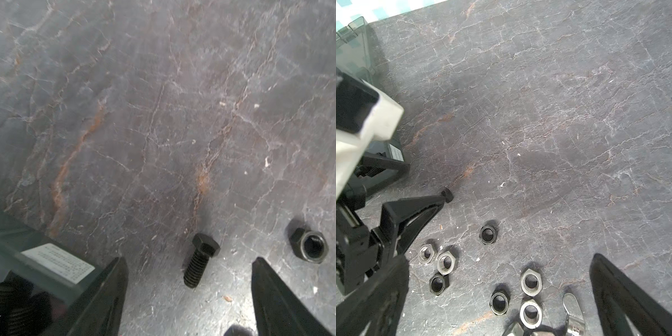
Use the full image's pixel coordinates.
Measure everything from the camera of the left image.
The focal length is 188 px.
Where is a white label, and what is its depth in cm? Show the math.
Location: (58, 262)
Endpoints: (33, 248), (85, 276)
Size in pixels = sqrt((85 - 33)**2 + (276 - 248)**2) = 59 px
True size ~ 3.5 cm
Distance from the camera = focal length * true size / size in pixels = 188 * 3.5 / 59 = 11.2 cm
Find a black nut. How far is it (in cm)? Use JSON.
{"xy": [309, 246], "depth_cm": 13.8}
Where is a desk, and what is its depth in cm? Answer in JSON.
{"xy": [177, 116], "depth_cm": 16.0}
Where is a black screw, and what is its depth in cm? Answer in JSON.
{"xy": [199, 262], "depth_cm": 12.8}
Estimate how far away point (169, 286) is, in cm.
13.7
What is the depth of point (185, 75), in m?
0.166
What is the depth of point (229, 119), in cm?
16.1
